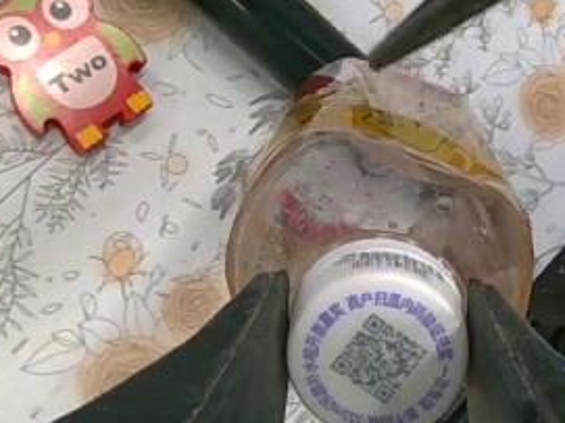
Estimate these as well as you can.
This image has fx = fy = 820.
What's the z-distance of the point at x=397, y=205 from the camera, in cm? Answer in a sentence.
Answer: The depth is 15.8 cm.
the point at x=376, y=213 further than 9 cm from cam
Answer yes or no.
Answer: yes
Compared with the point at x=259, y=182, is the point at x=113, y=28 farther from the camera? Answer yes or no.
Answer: yes
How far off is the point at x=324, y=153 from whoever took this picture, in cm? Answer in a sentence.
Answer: Its depth is about 16.3 cm.
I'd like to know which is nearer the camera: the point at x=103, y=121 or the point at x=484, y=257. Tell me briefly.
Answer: Going with the point at x=484, y=257.
